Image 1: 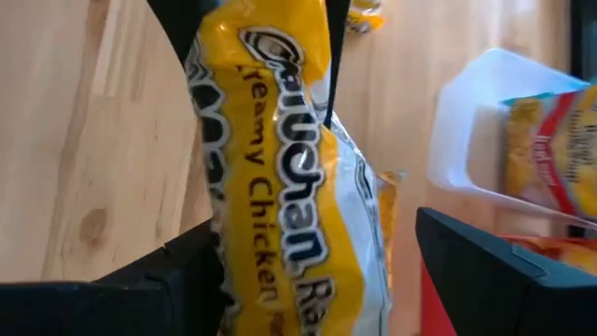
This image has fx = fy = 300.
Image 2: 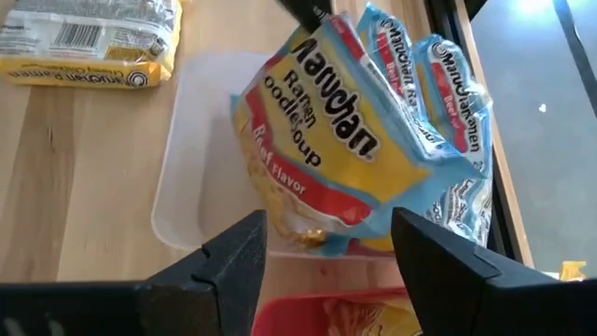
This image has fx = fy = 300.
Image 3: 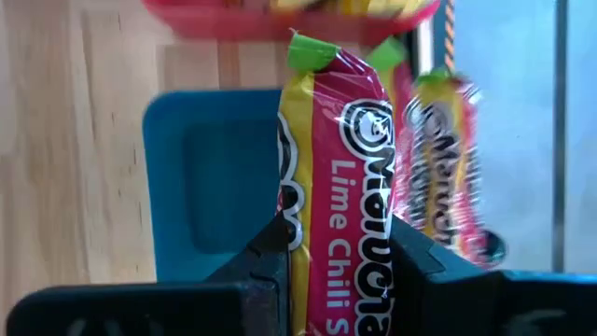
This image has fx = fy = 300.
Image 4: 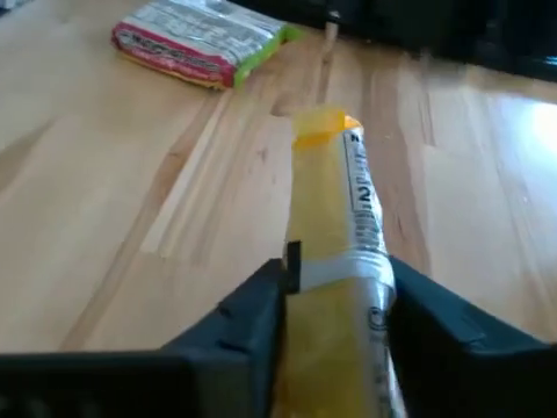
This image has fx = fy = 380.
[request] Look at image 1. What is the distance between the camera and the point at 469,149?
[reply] 0.321 metres
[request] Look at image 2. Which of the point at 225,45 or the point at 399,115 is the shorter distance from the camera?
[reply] the point at 399,115
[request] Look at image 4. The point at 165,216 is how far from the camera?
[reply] 0.239 metres
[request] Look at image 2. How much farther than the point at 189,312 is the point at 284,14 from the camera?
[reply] 0.248 metres
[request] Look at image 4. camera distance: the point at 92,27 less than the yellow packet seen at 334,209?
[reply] no
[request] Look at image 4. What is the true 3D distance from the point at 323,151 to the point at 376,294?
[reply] 0.047 metres
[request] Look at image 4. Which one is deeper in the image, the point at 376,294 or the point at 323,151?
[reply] the point at 323,151
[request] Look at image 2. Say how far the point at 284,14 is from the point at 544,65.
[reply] 1.651 metres
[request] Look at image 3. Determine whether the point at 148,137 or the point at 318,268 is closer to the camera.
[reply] the point at 318,268
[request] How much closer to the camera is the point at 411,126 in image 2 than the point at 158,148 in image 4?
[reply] 0.149 metres
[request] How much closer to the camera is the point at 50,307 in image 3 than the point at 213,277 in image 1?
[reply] 0.043 metres
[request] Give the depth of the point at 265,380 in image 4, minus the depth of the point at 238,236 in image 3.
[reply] -0.173 metres
